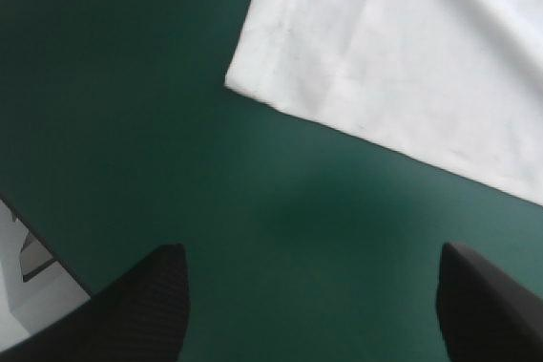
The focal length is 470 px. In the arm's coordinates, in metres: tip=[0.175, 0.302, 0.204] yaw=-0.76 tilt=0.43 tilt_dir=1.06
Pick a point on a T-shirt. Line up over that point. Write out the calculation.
T-shirt: pixel (429, 61)
Spot straight below the gripper: (330, 231)
Gap right in the image: about 0.046 m
Gap up in the image: about 0.082 m
Image right, in the arm's axes = (cos(yaw), sin(yaw)) = (cos(-0.76), sin(-0.76)) = (0.725, -0.689)
Image up, in the arm's axes = (-sin(yaw), cos(yaw)) = (0.689, 0.725)
Move = gap right * image right + gap up * image up = 0.046 * (0.725, -0.689) + 0.082 * (0.689, 0.725) = (0.090, 0.028) m
Target = tip + move = (0.175, 0.302) + (0.090, 0.028) = (0.265, 0.330) m
Length of the move = sqrt(0.090^2 + 0.028^2) = 0.094 m
Lined up to begin with (within 0.02 m)? 0.094 >= 0.02, so no
